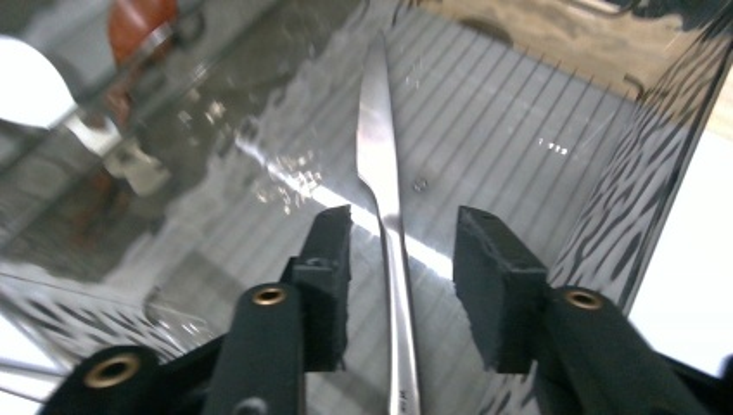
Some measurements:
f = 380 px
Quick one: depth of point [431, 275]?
Around 0.176 metres.
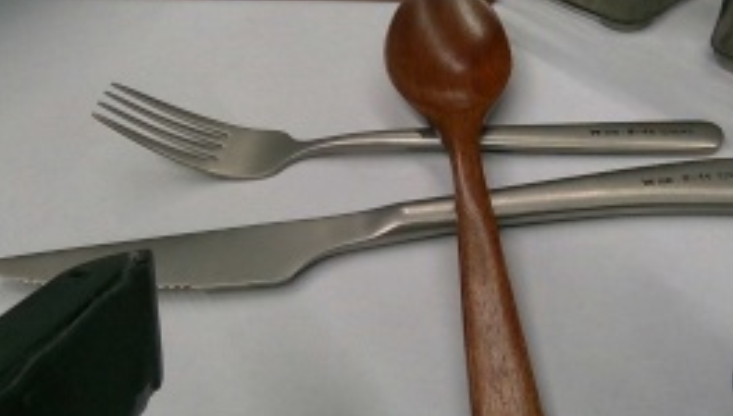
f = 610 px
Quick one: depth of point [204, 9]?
Around 0.280 metres.
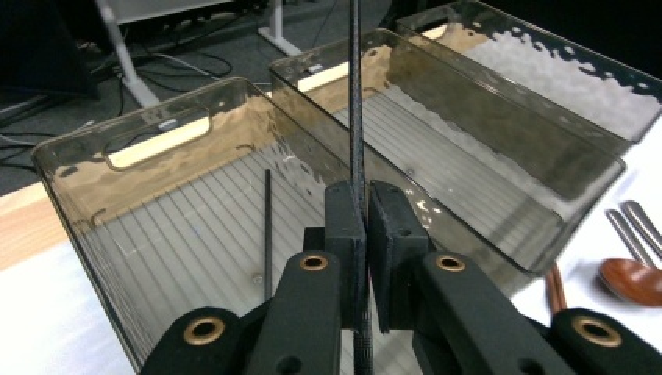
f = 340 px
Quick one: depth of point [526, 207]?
Around 0.318 metres.
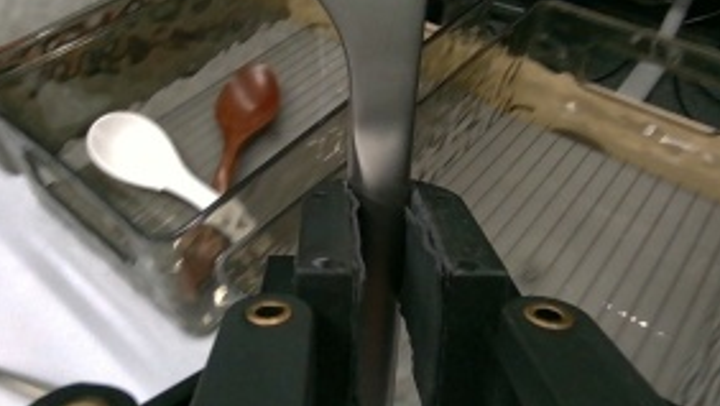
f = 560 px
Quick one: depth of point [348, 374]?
Around 0.075 metres.
